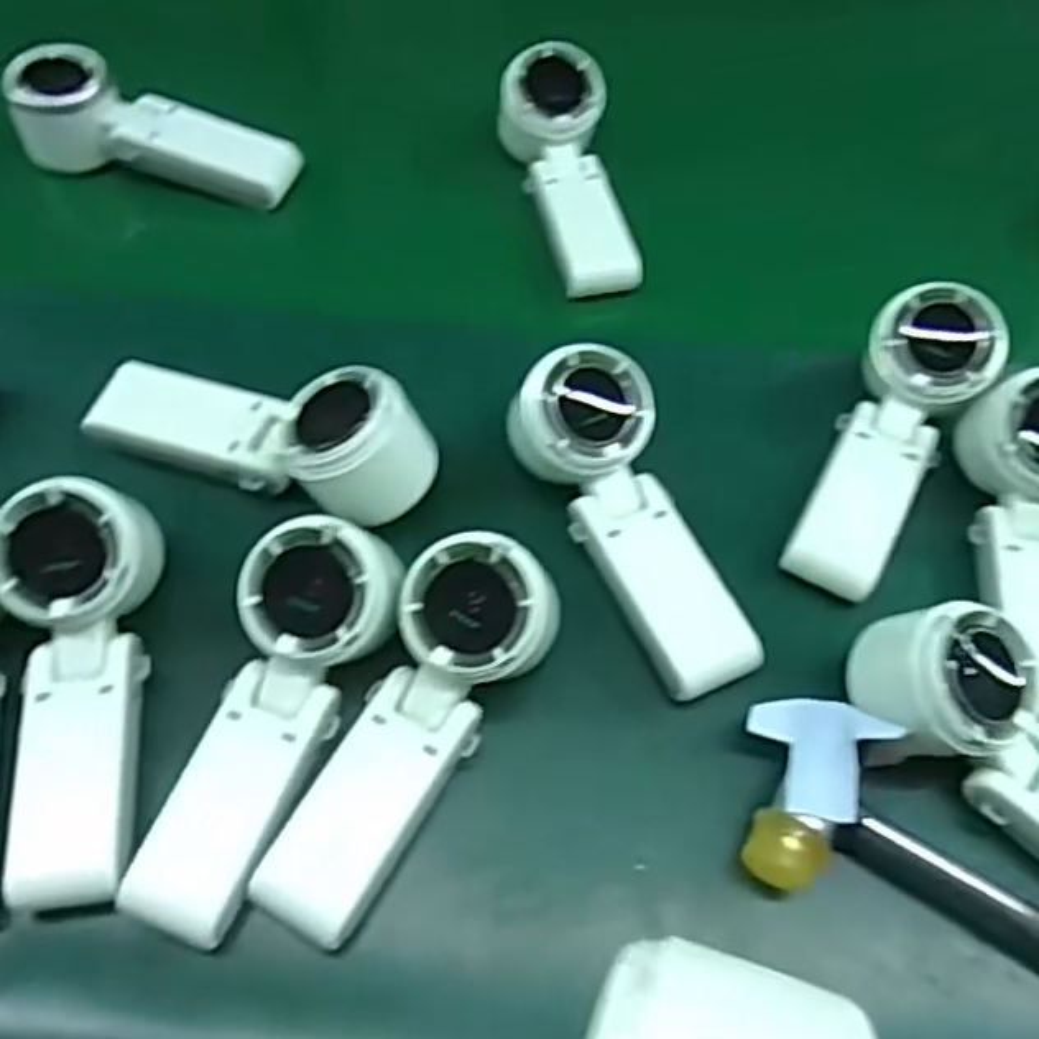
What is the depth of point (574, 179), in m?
0.546
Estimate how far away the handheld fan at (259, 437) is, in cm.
45.2
